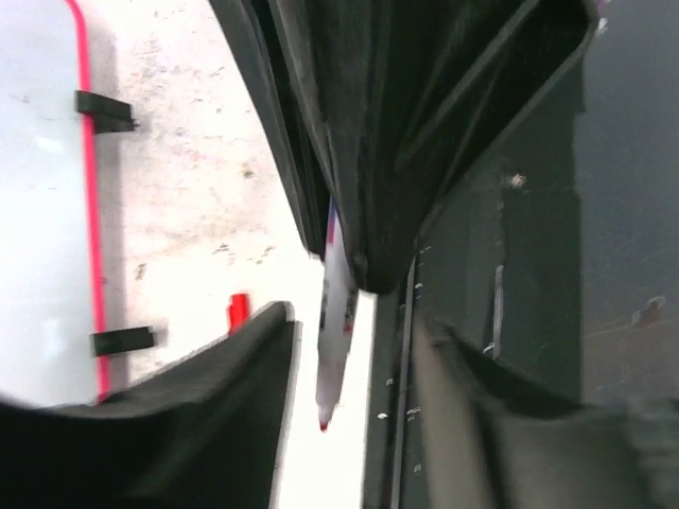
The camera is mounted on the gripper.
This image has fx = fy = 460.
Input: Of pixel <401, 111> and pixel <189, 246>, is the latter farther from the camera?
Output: yes
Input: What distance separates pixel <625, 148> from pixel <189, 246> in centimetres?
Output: 35.6 cm
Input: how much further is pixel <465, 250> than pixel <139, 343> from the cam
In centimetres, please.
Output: 6.9 cm.
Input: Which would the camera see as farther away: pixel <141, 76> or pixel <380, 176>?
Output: Pixel <141, 76> is more distant.
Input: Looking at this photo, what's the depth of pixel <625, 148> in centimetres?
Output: Roughly 37.2 cm from the viewpoint.
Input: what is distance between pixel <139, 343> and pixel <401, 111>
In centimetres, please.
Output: Close to 23.3 cm.
